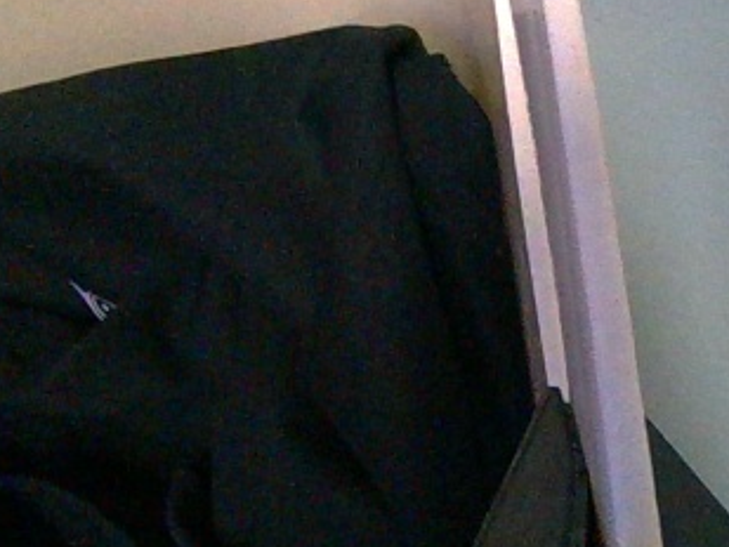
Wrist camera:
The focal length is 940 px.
What distance is the spot at <60, 366> from the camera at? 25.5 centimetres.
What distance is the spot at <123, 130> from the camera at? 25.1 centimetres.
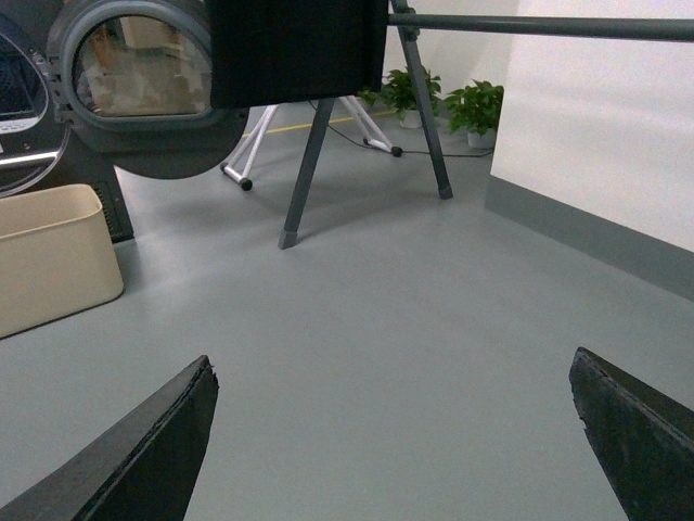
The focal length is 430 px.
What distance is the spot at <408, 63> from the camera at? 131.9 centimetres.
What distance is the spot at <585, 373> from the camera at? 9.3 centimetres.
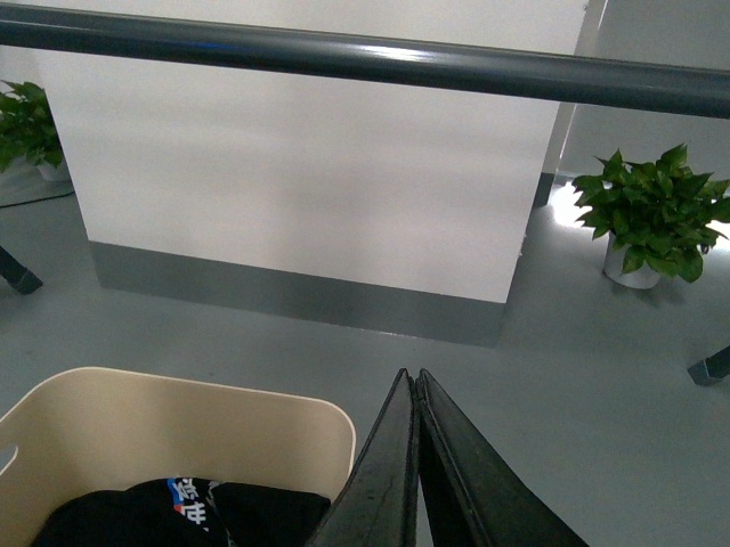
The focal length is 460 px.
What distance is the spot at <248, 52> from the camera at? 27.5 centimetres.
What distance is the spot at <256, 43> from the camera at? 27.3 centimetres.
